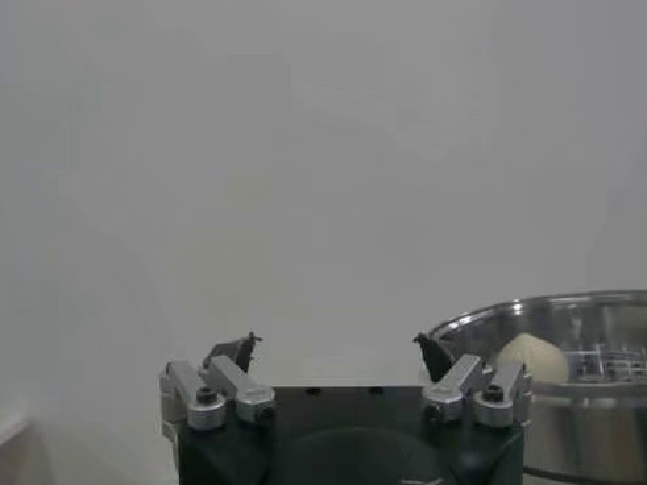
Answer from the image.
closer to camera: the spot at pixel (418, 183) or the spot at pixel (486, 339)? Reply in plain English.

The nearer one is the spot at pixel (486, 339).

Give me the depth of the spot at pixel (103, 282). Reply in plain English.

Looks like 664 mm.

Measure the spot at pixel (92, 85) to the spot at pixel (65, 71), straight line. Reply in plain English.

43 mm

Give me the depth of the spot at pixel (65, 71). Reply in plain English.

Looks like 618 mm.

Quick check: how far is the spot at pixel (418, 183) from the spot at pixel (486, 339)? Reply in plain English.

That's roughly 264 mm.

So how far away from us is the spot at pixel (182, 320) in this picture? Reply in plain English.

The depth is 681 mm.

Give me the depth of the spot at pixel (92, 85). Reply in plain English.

The spot at pixel (92, 85) sits about 623 mm away.

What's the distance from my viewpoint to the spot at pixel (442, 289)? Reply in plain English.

Looks like 706 mm.

